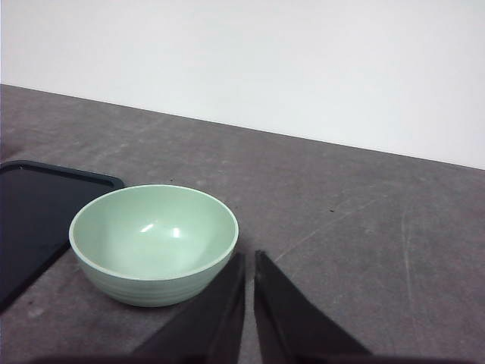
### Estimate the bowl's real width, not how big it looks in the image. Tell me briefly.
The real width of the bowl is roughly 4.9 inches.

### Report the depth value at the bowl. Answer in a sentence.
The photo places the bowl at a depth of 13.6 inches.

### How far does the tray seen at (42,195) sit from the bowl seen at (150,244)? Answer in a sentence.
The segment joining the bowl seen at (150,244) and the tray seen at (42,195) has a length of 6.1 inches.

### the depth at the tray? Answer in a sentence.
The photo places the tray at a depth of 15.7 inches.

